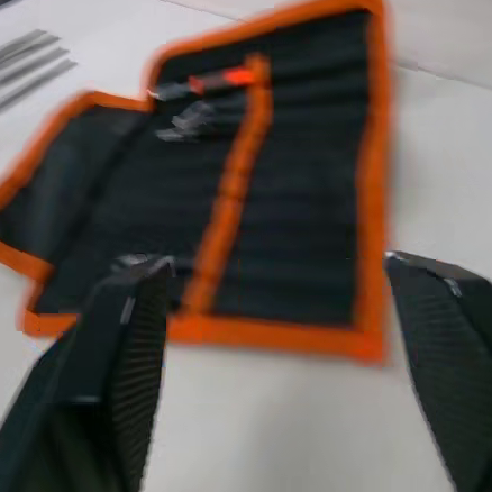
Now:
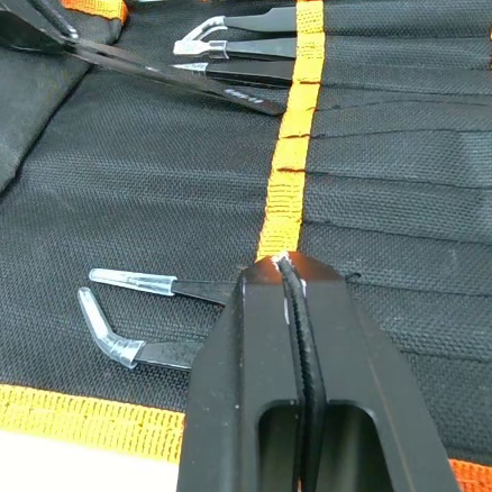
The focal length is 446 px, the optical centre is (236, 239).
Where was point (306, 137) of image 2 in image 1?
[240, 173]
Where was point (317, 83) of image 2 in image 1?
[256, 140]
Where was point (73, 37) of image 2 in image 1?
[120, 124]
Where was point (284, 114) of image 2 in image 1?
[233, 160]
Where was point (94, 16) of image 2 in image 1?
[135, 107]
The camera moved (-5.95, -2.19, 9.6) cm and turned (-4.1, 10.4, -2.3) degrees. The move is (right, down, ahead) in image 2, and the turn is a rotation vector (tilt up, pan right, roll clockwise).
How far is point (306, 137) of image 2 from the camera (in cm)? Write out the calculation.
Same point in image 1: (240, 173)
Lens distortion: small
Without the rotation = (240, 173) rotated by (4.1, -10.4, 2.3) degrees = (161, 137)
Parallax in x = 161 - 306 = -145 px
Pixels from centre = 161 - 236 = -75 px
Depth = (focal length · move right - pixels from centre · move ahead) / parallax = (446 · (-5.95) - (-75) · 9.6) / (-145) = (-2653.7 - (-720)) / (-145) = -1933.7 / (-145) = 13.3 cm
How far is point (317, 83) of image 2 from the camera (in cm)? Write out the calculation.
Same point in image 1: (256, 140)
Lens distortion: small
Without the rotation = (256, 140) rotated by (4.1, -10.4, 2.3) degrees = (179, 104)
Parallax in x = 179 - 317 = -138 px
Pixels from centre = 179 - 236 = -57 px
Depth = (focal length · move right - pixels from centre · move ahead) / parallax = (446 · (-5.95) - (-57) · 9.6) / (-138) = (-2653.7 - (-547.2)) / (-138) = -2106.5 / (-138) = 15.3 cm
